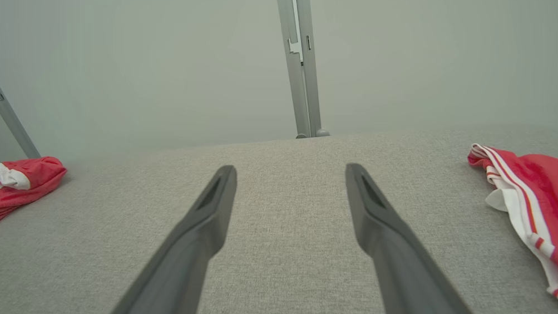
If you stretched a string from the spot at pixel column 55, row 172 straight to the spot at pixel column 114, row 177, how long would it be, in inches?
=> 4.0 in
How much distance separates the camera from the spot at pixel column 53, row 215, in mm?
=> 381 mm
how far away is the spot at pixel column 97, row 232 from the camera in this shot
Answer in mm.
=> 330 mm
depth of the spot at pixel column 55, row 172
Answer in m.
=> 0.454 m
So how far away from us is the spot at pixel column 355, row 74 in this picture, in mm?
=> 714 mm
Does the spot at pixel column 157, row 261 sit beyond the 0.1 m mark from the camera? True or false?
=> false
